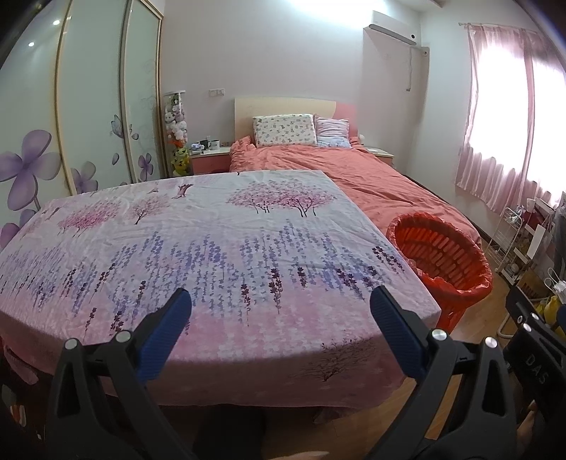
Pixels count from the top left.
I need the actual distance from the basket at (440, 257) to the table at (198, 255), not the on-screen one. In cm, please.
58.9 cm
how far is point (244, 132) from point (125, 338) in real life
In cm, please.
242.2 cm
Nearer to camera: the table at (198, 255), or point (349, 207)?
the table at (198, 255)
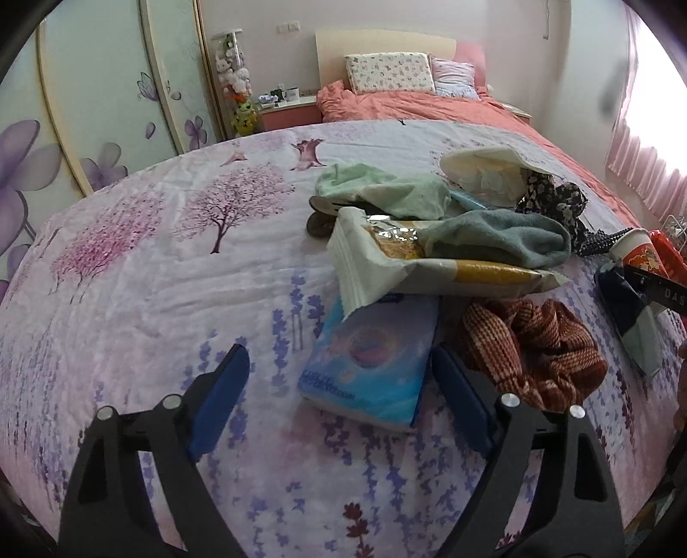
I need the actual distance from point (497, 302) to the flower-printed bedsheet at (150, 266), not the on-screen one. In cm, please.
25.5 cm
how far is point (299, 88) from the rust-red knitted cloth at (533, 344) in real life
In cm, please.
228.3 cm
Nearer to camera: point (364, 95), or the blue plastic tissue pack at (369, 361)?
the blue plastic tissue pack at (369, 361)
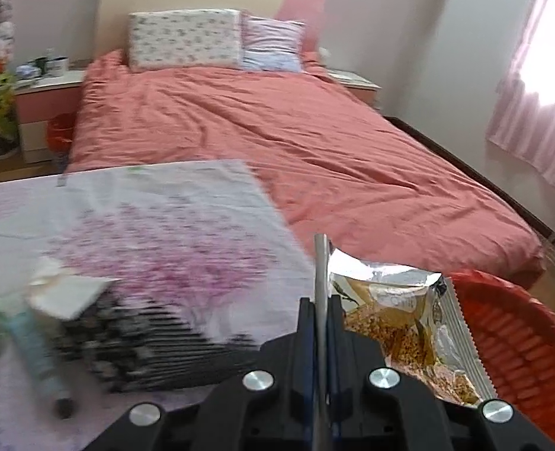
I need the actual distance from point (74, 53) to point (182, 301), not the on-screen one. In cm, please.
217.0 cm
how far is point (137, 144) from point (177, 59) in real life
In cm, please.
97.0 cm
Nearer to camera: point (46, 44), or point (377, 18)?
point (46, 44)
